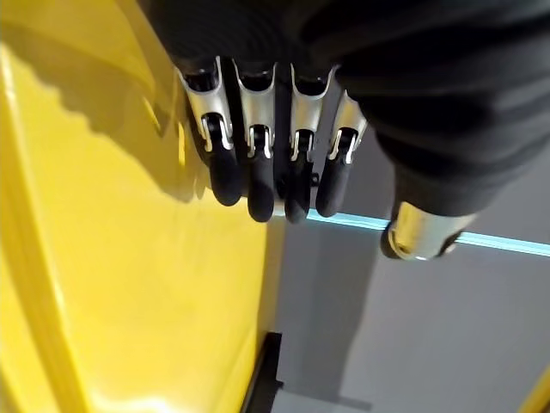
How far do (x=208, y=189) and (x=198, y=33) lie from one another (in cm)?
12.6

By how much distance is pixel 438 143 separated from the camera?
6.1cm

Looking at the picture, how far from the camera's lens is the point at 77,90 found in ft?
0.284

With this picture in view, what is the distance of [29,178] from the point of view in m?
0.079

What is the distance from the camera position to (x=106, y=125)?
0.325ft

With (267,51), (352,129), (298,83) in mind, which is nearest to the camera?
(267,51)

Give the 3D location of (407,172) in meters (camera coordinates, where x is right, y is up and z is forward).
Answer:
(0.036, 0.014, 0.076)

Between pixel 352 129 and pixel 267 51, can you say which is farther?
pixel 352 129

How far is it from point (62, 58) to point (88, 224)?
0.180ft

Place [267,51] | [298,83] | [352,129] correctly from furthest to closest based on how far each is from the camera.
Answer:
[352,129], [298,83], [267,51]

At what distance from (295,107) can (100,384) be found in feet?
0.489

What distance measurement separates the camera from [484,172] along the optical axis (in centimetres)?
6.6

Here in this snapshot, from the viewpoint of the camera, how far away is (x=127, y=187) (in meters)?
0.115

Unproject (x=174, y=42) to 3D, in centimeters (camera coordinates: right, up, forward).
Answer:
(-2.6, 4.3, 6.5)

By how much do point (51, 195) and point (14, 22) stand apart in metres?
0.047

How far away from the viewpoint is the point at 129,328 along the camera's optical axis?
0.137 metres

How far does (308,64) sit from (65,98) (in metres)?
0.076

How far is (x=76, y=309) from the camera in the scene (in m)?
0.104

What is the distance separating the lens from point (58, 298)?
96 mm

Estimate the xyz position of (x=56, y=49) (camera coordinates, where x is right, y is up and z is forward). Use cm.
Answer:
(-6.6, 5.0, 7.8)

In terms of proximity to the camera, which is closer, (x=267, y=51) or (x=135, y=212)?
(x=267, y=51)

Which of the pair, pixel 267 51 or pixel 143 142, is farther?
pixel 143 142

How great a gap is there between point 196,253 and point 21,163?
4.61 inches
